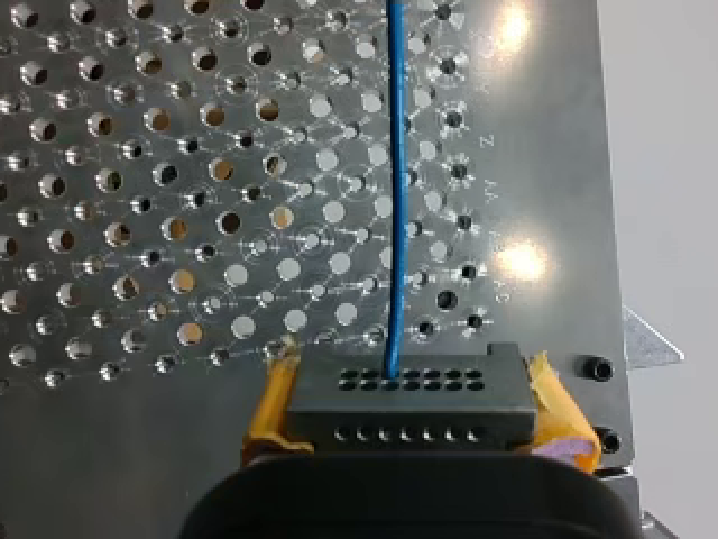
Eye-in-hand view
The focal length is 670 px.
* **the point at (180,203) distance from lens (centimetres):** 26
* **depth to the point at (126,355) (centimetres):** 26
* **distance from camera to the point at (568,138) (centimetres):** 27
